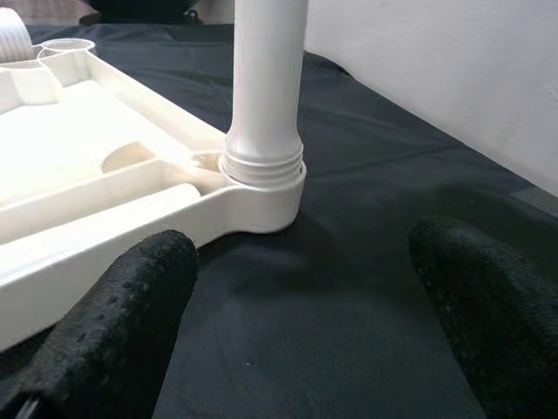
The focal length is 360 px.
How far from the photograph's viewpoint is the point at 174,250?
8.7 cm

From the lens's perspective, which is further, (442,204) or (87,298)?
(442,204)

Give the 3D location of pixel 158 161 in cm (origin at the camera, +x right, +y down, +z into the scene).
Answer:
(-8.0, -3.3, 23.0)

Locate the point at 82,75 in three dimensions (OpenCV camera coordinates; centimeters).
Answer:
(-23.2, -16.0, 40.8)

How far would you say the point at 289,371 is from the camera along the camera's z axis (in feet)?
0.527

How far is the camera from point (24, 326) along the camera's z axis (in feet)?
0.516

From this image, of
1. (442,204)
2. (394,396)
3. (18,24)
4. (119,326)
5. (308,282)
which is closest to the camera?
(119,326)

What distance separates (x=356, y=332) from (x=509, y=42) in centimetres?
34.0

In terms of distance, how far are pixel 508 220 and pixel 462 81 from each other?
194 mm

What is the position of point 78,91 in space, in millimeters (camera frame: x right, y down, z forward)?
(-224, -134, 387)

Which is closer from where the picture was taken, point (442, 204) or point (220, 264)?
point (220, 264)

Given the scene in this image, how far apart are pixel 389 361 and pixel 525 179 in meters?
0.272

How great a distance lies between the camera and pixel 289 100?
0.199 metres

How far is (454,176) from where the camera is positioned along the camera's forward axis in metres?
0.326

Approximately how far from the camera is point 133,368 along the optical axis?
6.3 centimetres

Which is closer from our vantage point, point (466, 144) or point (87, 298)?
point (87, 298)

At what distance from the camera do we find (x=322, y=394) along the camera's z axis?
15.3cm

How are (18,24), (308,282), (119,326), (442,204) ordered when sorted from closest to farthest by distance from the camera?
(119,326), (308,282), (442,204), (18,24)

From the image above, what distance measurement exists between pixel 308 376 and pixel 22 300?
5.08 inches

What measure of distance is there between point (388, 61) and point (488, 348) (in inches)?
19.13

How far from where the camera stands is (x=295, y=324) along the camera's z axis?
181mm

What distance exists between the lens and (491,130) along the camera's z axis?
38.0cm
